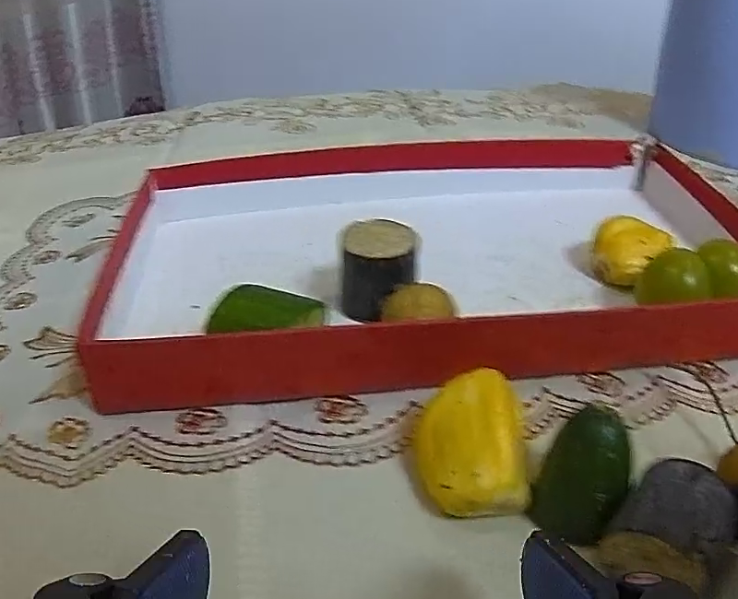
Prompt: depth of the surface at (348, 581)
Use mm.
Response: 187 millimeters

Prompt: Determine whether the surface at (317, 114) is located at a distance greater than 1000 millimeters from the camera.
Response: No

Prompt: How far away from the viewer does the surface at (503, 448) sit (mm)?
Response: 205 millimeters

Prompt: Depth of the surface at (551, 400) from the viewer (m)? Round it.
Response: 0.26 meters

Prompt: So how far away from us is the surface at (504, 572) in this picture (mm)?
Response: 189 millimeters

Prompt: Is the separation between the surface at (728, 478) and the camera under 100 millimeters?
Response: No

